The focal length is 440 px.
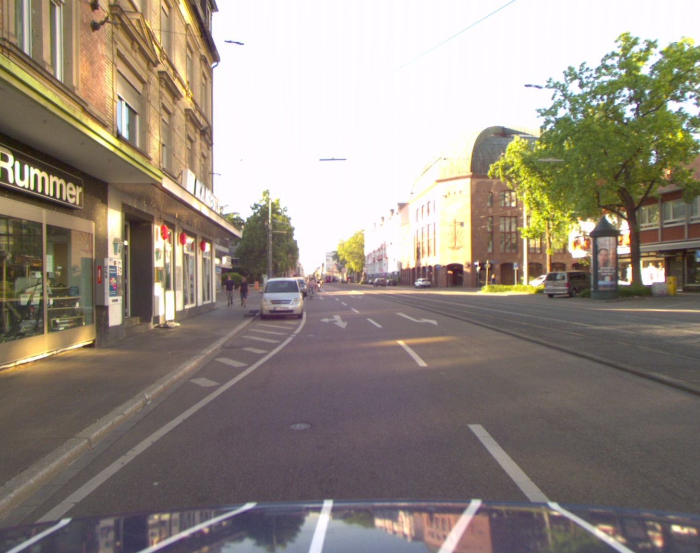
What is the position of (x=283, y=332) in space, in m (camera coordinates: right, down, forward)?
(-2.11, 1.75, 13.46)

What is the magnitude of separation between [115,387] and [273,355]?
11.2 ft

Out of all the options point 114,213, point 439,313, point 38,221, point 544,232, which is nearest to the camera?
point 38,221

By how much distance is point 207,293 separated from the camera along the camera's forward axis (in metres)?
20.0

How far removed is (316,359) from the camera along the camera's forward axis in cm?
883

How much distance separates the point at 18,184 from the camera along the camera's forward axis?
6.44m

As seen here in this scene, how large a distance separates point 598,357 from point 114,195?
10903mm

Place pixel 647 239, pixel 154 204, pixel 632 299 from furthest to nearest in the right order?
pixel 647 239, pixel 632 299, pixel 154 204

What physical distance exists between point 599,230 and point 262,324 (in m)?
23.5

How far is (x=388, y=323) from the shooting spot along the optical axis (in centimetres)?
1529

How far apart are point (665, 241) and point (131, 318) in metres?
38.7

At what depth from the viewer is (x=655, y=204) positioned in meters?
36.6

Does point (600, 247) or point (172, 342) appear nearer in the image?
point (172, 342)

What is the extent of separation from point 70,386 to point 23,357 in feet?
3.64

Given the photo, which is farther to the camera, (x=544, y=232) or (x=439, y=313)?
(x=544, y=232)

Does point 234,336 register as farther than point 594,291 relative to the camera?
No

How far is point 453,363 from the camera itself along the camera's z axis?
818cm

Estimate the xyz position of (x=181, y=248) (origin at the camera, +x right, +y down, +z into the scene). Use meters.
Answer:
(-6.24, -1.00, 15.73)

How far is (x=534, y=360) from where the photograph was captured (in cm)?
828

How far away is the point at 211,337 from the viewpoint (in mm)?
11910

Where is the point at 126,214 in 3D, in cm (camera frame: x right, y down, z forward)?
(-568, -156, 1076)

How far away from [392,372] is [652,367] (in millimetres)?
4134

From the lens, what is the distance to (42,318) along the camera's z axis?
7.20 metres
